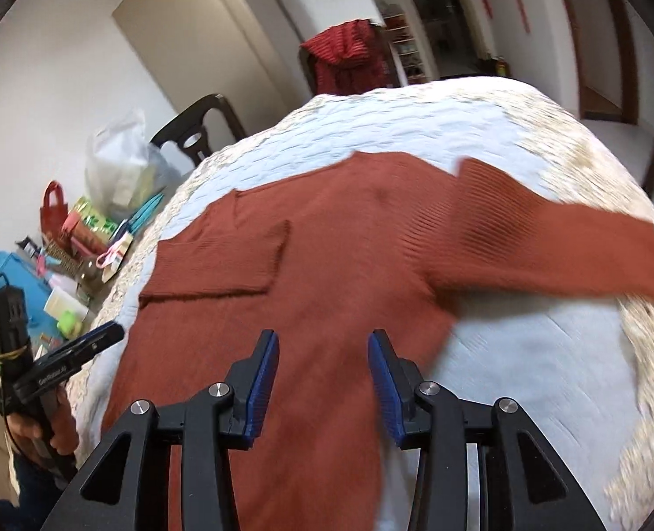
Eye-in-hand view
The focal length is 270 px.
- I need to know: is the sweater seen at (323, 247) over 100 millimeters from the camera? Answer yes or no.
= yes
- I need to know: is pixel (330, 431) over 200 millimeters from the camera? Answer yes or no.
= no
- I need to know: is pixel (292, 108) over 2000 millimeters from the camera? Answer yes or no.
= no
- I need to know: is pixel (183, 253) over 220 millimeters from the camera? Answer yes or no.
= yes
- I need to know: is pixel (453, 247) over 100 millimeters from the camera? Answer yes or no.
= yes
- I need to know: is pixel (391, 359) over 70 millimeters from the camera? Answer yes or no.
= yes
